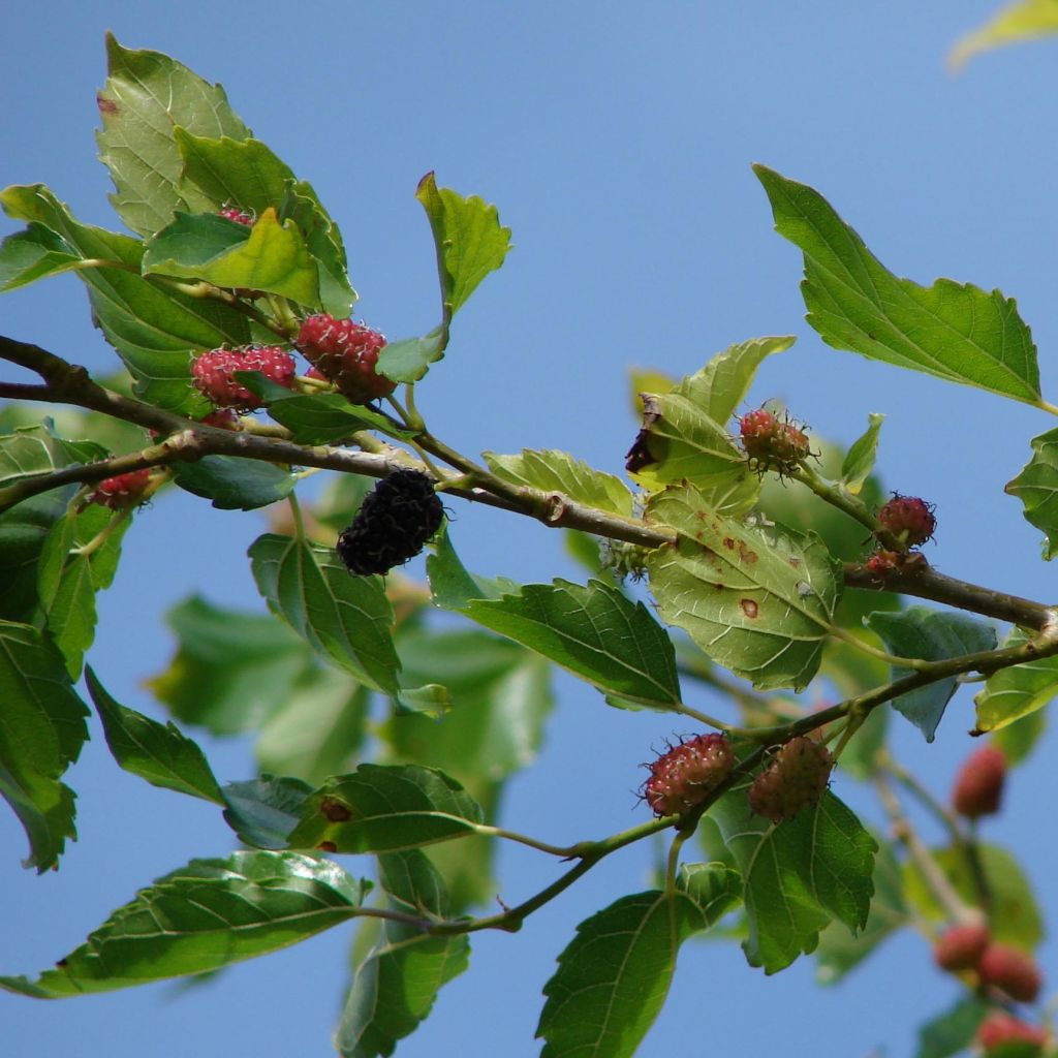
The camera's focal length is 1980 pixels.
**Question:** How wide do my fingers need to spread to hold the clustered berry at <392, 524>?
**Answer:** 1.3 cm

**Question:** Along its longest axis, how long is the unripe pink mulberry at <346, 355>?
**Answer:** 1.9 cm

**Question:** Not the length, the width: how wide is the unripe pink mulberry at <346, 355>?
**Answer:** 1.1 cm

